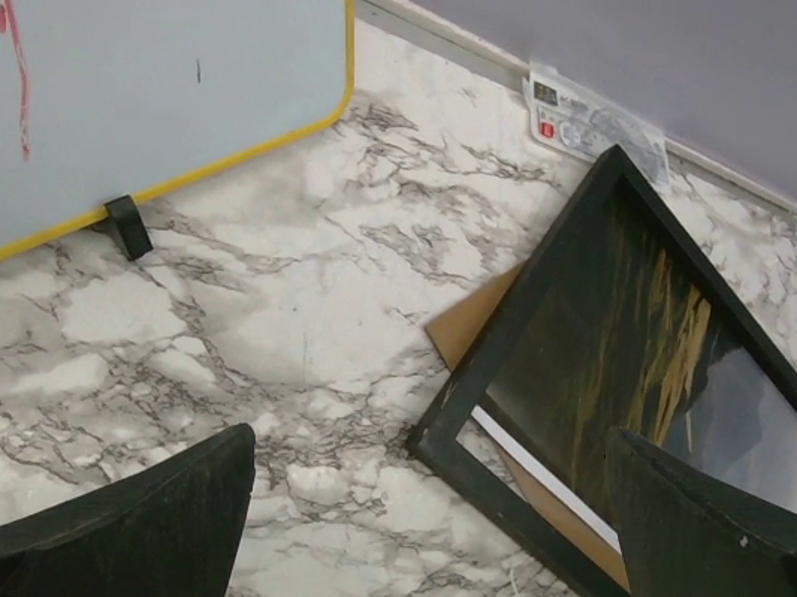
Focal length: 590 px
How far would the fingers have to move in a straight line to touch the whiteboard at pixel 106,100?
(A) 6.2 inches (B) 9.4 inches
B
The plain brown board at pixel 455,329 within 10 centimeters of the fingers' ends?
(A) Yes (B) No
B
